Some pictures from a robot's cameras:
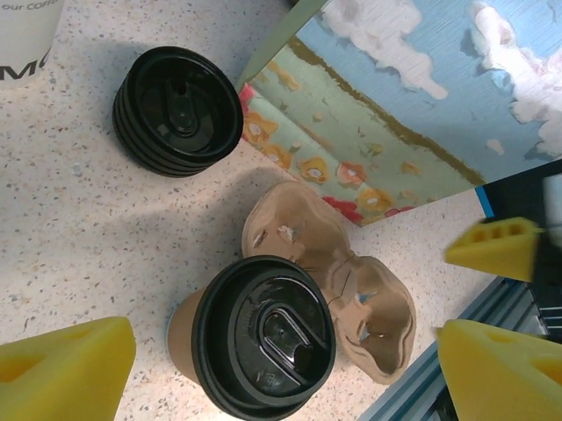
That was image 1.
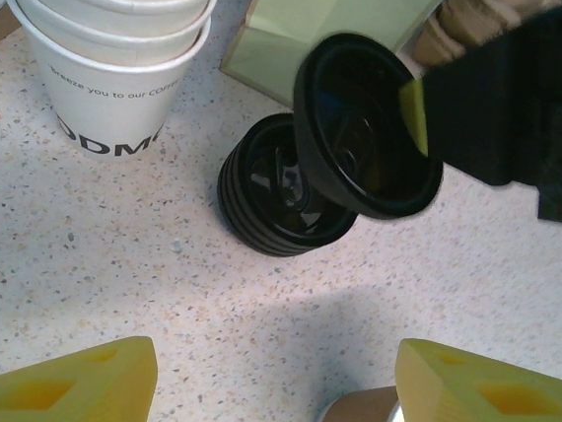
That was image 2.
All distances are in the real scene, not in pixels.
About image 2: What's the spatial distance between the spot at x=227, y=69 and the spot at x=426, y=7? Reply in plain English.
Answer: The distance from the spot at x=227, y=69 to the spot at x=426, y=7 is 15.6 cm.
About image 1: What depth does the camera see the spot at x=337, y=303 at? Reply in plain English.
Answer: The camera is separated from the spot at x=337, y=303 by 30.0 cm.
